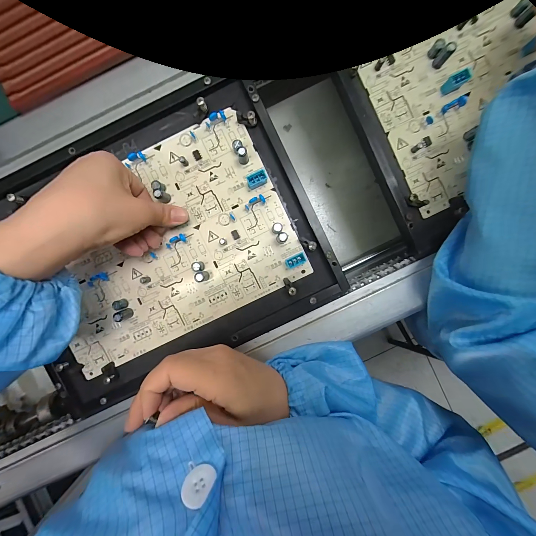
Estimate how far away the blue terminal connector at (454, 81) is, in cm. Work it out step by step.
Edges: (441, 94), (470, 69)
Physical size ≈ 3.8 cm
Apparent size = √((470 − 441)² + (94 − 69)²) = 38 px
Focal length ≈ 250 px
Distance from the camera = focal length × physical size ÷ apparent size = 250 × 3.8 ÷ 38 = 25.0 cm
